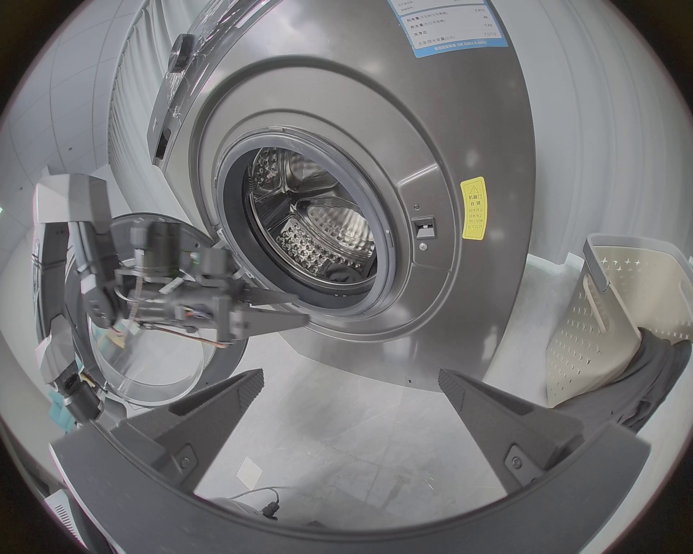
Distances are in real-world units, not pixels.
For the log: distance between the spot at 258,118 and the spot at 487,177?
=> approx 232 millimetres
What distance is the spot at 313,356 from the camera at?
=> It's roughly 615 millimetres from the lens.
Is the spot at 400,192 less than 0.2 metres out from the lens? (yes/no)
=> Yes
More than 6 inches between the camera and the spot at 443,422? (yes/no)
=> Yes
